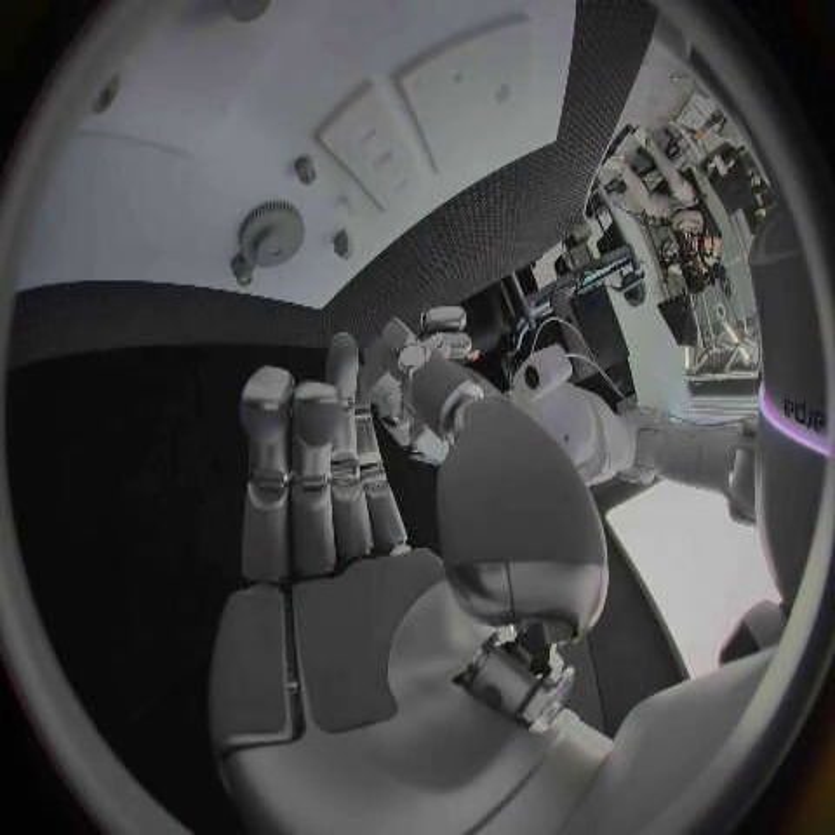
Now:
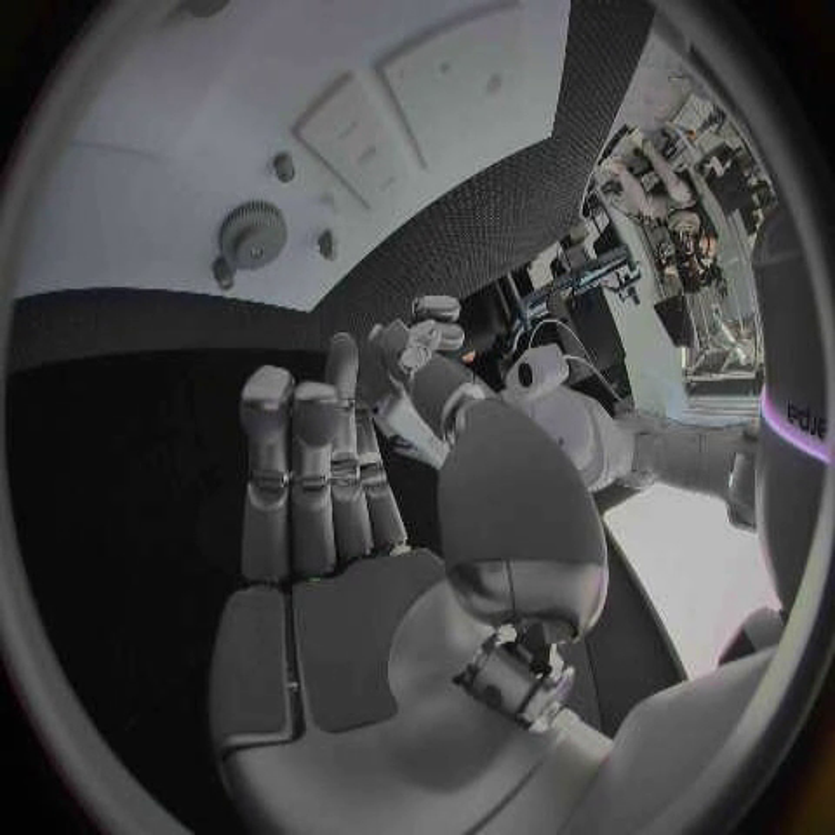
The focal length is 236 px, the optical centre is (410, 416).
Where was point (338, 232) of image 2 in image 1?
[352, 232]
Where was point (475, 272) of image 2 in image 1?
[481, 271]
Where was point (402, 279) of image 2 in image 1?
[411, 278]
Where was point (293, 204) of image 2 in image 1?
[311, 205]
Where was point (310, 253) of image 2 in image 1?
[325, 251]
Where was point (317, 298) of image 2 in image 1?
[329, 296]
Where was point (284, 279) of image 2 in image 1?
[299, 277]
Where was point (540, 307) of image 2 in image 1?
[544, 305]
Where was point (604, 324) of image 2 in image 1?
[608, 322]
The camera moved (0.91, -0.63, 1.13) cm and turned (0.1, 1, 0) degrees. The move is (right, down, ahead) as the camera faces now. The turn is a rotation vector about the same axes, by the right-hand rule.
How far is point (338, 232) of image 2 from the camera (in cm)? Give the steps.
Match in image 1: (352, 232)
Lens distortion: too large to triangulate
Depth ≈ 22.0 cm
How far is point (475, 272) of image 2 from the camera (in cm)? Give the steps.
Match in image 1: (481, 271)
Lens distortion: too large to triangulate
Depth ≈ 49.6 cm
